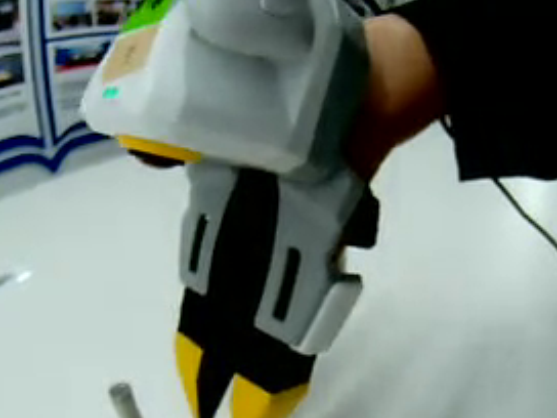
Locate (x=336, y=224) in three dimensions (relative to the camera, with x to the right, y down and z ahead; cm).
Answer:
(1.9, 0.5, 14.0)

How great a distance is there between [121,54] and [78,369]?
10.30 inches

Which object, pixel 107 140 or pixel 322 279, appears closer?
pixel 322 279

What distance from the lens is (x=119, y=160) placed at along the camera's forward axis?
115.5 cm

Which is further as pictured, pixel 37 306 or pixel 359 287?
pixel 37 306

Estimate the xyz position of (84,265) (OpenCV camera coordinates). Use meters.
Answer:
(-0.232, 0.059, 0.481)

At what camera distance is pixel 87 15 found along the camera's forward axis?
212.4cm

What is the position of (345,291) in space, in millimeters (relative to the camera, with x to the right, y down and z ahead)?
(23, 28, 146)

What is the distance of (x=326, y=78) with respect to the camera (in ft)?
0.39

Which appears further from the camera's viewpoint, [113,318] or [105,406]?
[113,318]

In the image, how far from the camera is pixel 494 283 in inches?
14.33

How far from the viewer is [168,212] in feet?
2.10

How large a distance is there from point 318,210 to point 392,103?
4.8 cm

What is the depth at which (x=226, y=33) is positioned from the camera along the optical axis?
0.09 metres

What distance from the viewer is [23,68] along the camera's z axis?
6.237 ft

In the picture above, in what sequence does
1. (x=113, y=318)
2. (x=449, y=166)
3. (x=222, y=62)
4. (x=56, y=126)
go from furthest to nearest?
(x=56, y=126), (x=449, y=166), (x=113, y=318), (x=222, y=62)

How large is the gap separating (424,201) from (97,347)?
47.3cm

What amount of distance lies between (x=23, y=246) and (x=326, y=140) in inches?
23.68

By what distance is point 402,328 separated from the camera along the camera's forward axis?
1.018 ft

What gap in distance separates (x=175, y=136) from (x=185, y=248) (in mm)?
91

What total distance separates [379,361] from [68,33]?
7.964 ft

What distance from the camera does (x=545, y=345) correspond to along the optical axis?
0.885 feet

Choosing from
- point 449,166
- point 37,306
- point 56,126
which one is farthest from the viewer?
point 56,126
